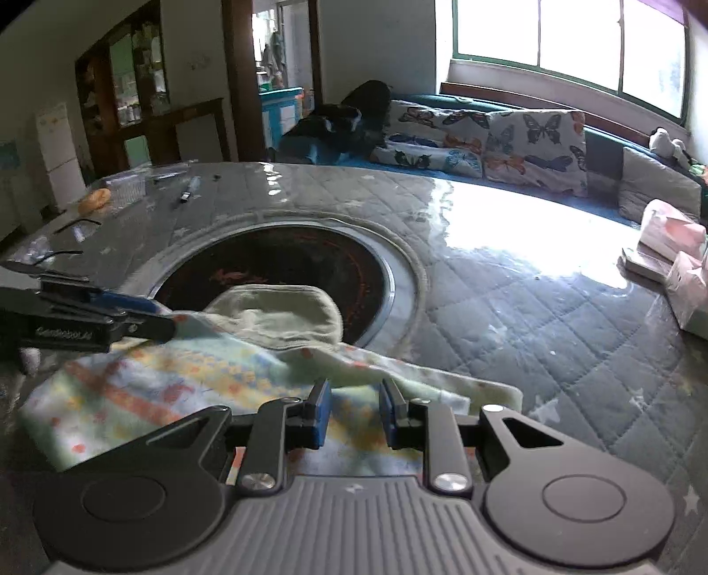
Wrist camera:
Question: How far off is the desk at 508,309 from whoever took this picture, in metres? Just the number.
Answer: 0.248

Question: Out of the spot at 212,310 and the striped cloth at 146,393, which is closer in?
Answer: striped cloth at 146,393

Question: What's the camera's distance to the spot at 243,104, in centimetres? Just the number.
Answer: 223.7

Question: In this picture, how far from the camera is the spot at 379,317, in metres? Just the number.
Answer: 0.252

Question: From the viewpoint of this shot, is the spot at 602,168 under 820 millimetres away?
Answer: no

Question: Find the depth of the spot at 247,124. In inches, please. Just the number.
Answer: 93.1

